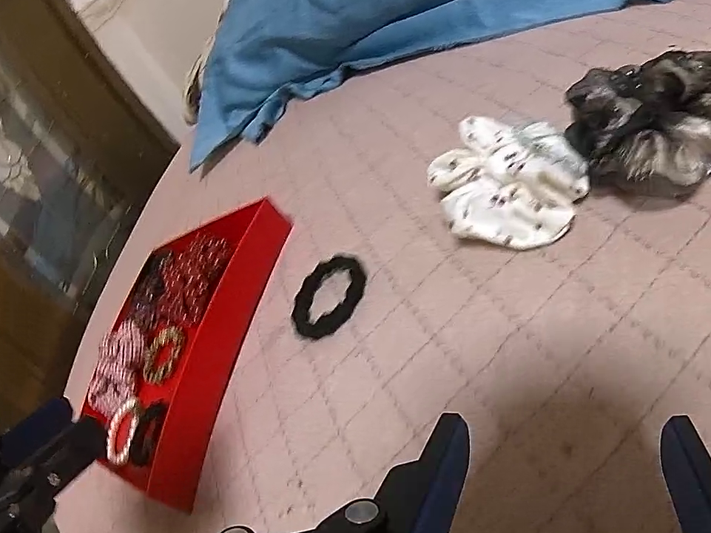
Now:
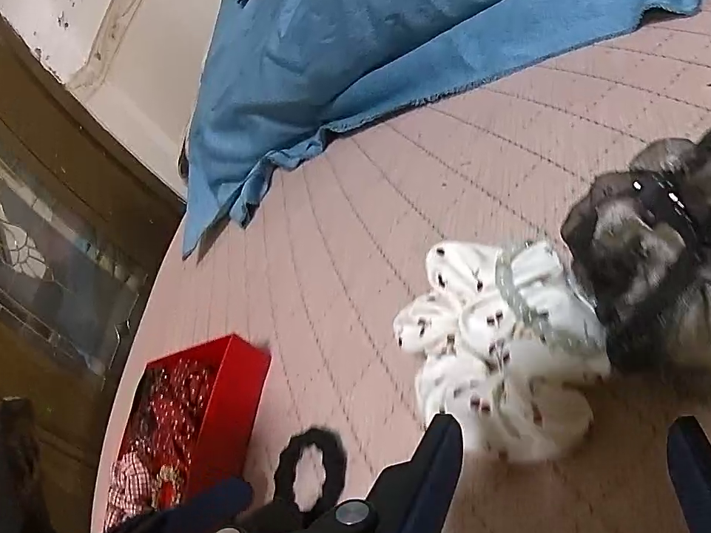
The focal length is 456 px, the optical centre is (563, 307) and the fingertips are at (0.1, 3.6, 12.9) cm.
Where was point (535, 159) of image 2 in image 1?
[537, 84]
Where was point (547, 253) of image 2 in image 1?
[548, 127]
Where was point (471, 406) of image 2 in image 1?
[489, 203]
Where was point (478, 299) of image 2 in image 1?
[498, 146]
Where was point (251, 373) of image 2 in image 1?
[275, 233]
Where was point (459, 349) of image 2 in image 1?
[482, 177]
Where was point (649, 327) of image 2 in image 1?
[615, 153]
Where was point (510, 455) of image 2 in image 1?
[513, 240]
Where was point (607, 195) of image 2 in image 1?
[594, 81]
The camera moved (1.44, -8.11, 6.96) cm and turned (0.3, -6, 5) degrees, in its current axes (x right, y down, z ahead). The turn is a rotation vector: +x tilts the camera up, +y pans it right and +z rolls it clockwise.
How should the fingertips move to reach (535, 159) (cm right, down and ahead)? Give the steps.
Same point in image 1: (537, 84)
Lens distortion: too large to triangulate
Depth by eye ≈ 24.3 cm
Right of the camera ≈ -1.6 cm
Down from the camera ≈ -8.2 cm
Offset = (right, down, depth) - fingertips = (-1.6, -8.2, 24.3) - (0.1, 3.6, 12.9) = (-1.7, -11.8, 11.4) cm
If I closed now, would that point be between the fingertips? no
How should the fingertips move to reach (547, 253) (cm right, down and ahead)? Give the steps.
Same point in image 1: (548, 127)
Lens distortion: too large to triangulate
Depth by eye ≈ 17.9 cm
Right of the camera = (x - centre x) * depth / focal length = (547 - 563) * 17.9 / 456 = -0.6 cm
Down from the camera = (y - centre y) * depth / focal length = (253 - 307) * 17.9 / 456 = -2.1 cm
Offset = (right, down, depth) - fingertips = (-0.6, -2.1, 17.9) - (0.1, 3.6, 12.9) = (-0.7, -5.7, 5.0) cm
If I closed now, would that point be between the fingertips? no
